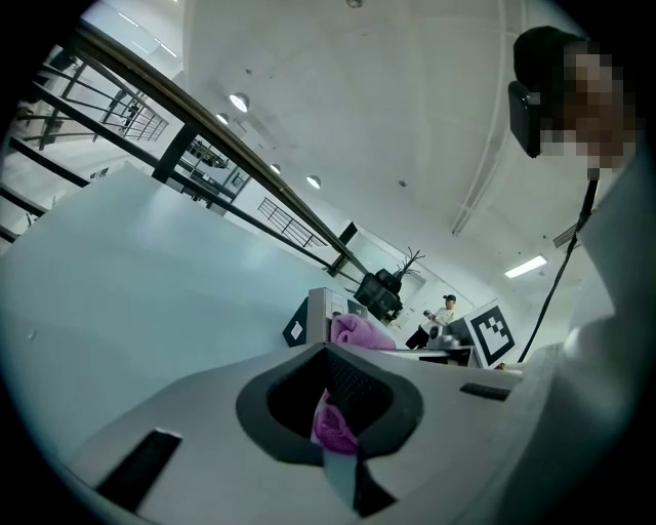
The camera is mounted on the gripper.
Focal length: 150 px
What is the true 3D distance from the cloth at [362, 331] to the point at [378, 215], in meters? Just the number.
4.32

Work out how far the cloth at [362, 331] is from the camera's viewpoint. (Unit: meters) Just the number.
0.18

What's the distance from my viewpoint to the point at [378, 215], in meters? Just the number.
4.05

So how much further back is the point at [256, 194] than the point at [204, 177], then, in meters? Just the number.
1.34

